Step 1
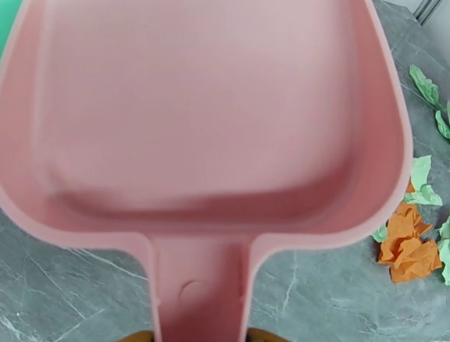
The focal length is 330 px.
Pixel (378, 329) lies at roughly 0.309 m from the camera.
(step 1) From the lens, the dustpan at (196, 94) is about 0.116 m away.
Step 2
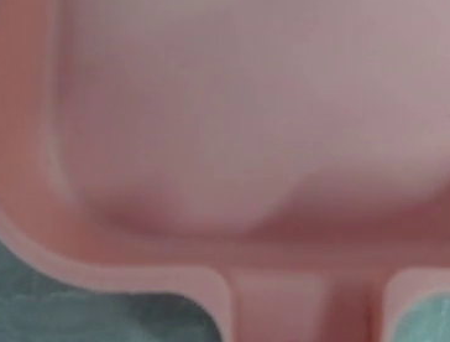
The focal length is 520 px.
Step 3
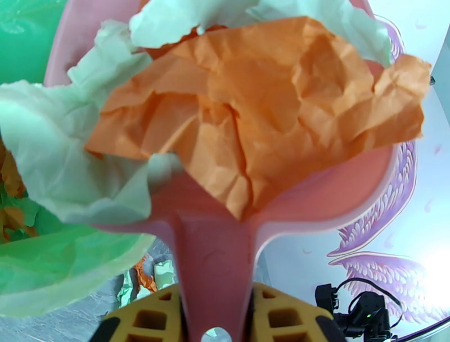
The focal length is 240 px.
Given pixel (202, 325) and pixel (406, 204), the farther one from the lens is pixel (406, 204).
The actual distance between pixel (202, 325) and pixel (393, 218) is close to 0.904 m.
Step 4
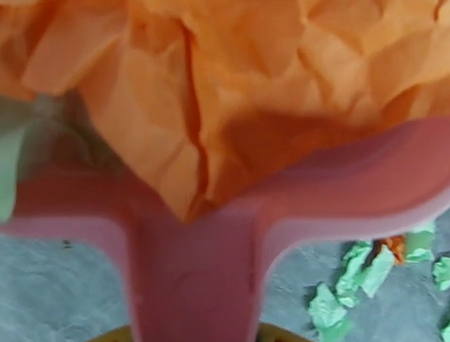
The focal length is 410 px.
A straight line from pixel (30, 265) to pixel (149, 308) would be 0.318 m long.
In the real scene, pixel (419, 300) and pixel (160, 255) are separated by 0.508 m, point to point.
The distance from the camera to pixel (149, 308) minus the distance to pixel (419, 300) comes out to -0.399 m.
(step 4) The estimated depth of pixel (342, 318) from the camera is 0.429 m.
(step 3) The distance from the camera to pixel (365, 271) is 0.717 m.
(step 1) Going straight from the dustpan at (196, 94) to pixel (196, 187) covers 0.033 m.
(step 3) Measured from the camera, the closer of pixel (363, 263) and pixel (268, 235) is pixel (268, 235).
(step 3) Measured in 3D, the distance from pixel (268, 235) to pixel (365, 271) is 0.919 m.
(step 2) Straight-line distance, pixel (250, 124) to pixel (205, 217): 0.022 m.
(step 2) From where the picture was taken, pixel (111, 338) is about 0.154 m away.
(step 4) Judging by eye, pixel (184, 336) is 0.070 m from the camera.
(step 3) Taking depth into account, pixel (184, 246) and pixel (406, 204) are 0.928 m apart.
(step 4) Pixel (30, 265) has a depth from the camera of 0.334 m.
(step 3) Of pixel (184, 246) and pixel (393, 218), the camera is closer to pixel (184, 246).
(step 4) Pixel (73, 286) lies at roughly 0.345 m from the camera.
